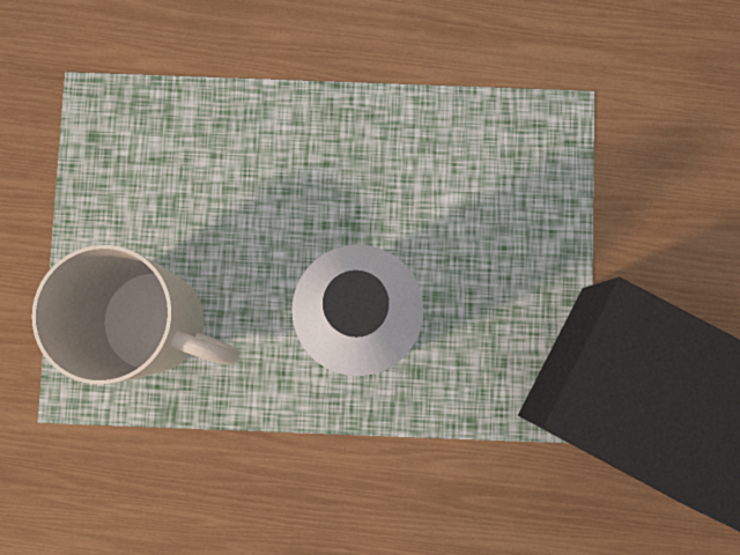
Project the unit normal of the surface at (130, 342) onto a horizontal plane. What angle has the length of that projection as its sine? approximately 0 degrees
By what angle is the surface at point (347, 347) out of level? approximately 59 degrees
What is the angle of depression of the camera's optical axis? approximately 84 degrees
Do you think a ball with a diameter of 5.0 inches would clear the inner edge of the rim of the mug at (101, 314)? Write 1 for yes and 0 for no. 0
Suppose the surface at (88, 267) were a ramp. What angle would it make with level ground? approximately 88 degrees
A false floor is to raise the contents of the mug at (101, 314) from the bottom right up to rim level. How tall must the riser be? approximately 3.9 inches
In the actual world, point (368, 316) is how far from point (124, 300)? approximately 9.4 inches
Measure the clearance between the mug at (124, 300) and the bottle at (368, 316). approximately 1.7 inches
